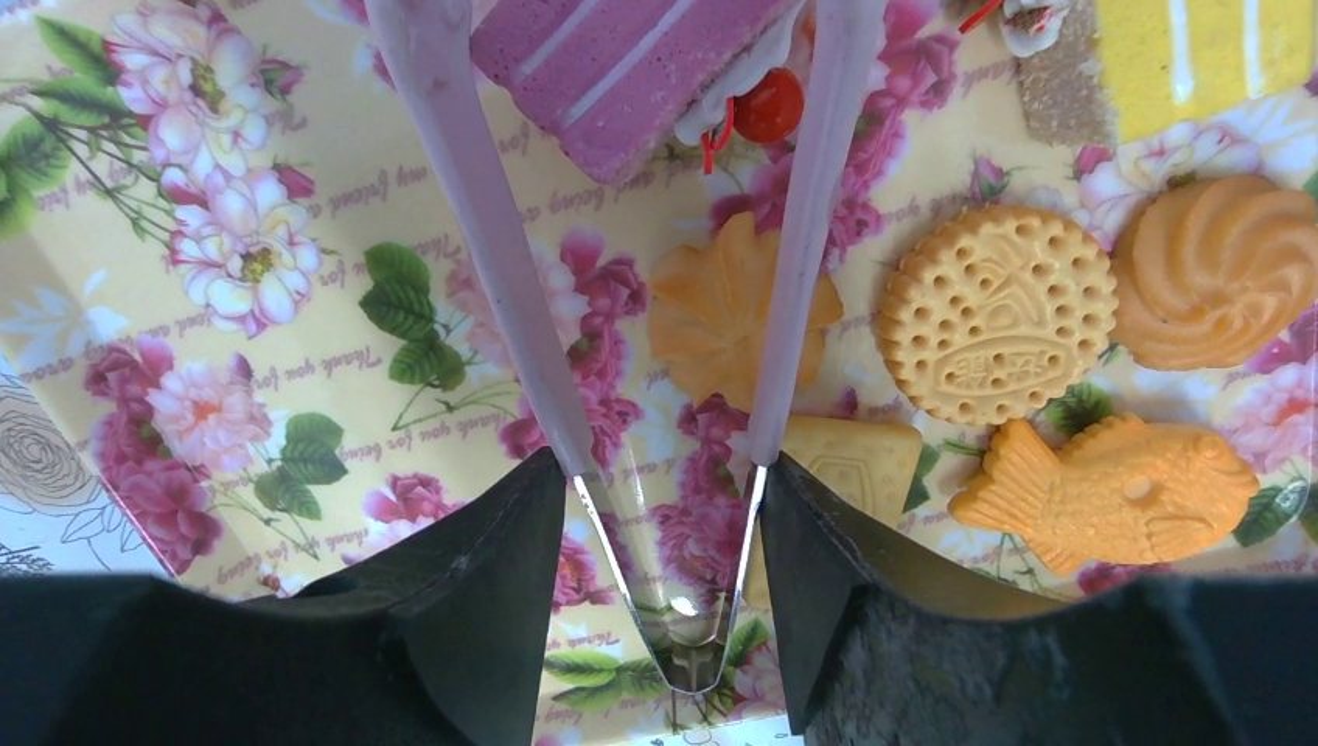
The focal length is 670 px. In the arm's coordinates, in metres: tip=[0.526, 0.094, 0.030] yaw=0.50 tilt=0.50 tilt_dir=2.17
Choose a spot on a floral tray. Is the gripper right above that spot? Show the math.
Floral tray: at (212, 162)
Where the gripper would land: (666, 432)
Offset right in the picture ≈ -0.098 m
Offset up in the picture ≈ 0.064 m
Picture right, in the arm's axes = (cos(yaw), sin(yaw)) = (cos(0.50), sin(0.50)) = (0.878, 0.479)
Picture up, in the arm's axes = (-sin(yaw), cos(yaw)) = (-0.479, 0.878)
Move = offset right × picture right + offset up × picture up = -0.098 × (0.878, 0.479) + 0.064 × (-0.479, 0.878) = (-0.117, 0.009) m
New position = tip + move = (0.526, 0.094) + (-0.117, 0.009) = (0.409, 0.103) m
Distance to move = √((-0.117)² + 0.009²) = 0.117 m
Lined up (within 0.02 m)? 0.117 ≥ 0.02, so no
